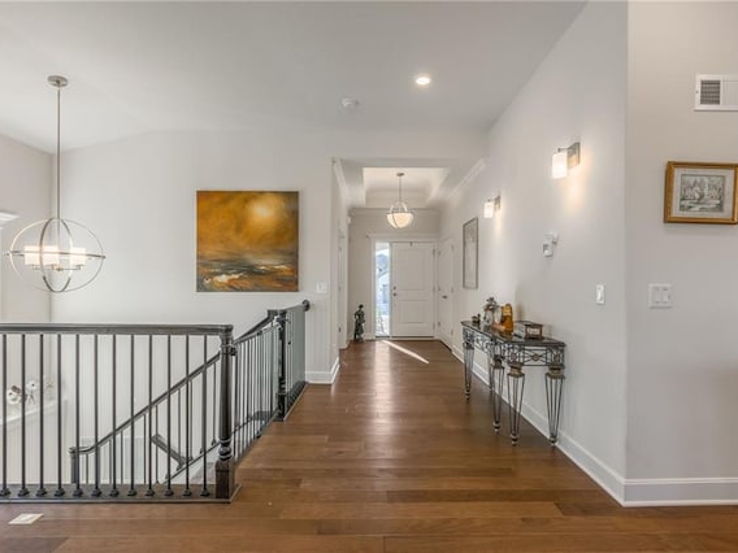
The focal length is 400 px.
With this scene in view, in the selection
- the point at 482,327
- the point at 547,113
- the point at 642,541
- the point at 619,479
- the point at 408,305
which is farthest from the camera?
the point at 408,305

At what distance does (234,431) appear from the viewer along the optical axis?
8.69 ft

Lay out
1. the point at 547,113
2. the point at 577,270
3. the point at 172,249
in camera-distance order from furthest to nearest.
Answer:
the point at 172,249 → the point at 547,113 → the point at 577,270

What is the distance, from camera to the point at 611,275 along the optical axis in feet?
7.40

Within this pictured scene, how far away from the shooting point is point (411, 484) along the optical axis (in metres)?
2.36

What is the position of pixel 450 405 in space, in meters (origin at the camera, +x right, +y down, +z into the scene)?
(0.77, 1.23, 3.83)

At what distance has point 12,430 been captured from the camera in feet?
14.4

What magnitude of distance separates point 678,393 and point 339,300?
15.7 feet

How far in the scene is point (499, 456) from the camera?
2731 mm

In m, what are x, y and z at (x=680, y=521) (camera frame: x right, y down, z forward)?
(1.56, 1.22, 1.99)

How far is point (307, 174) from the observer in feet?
15.6

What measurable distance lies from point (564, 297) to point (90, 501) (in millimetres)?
3117

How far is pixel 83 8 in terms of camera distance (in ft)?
8.71

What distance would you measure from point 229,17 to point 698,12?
278 cm

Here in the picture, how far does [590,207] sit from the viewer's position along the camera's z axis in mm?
2488

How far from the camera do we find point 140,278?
4777 mm

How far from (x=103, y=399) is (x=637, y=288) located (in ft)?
18.2

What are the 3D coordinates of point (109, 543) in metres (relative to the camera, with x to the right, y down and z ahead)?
(-1.18, 1.22, 1.87)

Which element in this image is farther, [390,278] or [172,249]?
[390,278]

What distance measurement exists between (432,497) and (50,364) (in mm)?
5026

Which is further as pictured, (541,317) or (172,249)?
(172,249)

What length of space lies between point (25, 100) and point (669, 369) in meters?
5.52

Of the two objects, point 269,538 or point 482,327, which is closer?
point 269,538
